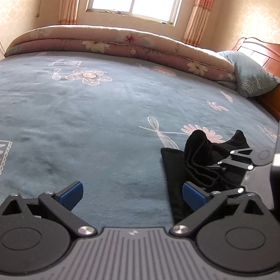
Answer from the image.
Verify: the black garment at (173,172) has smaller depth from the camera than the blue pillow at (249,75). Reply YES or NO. YES.
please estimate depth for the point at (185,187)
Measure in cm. 13 cm.
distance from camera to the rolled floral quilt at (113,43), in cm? 93 cm.
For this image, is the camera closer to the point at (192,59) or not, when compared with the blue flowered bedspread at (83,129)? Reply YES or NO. NO.
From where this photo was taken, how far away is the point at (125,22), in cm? 200 cm.
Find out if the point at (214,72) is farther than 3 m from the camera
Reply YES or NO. NO.
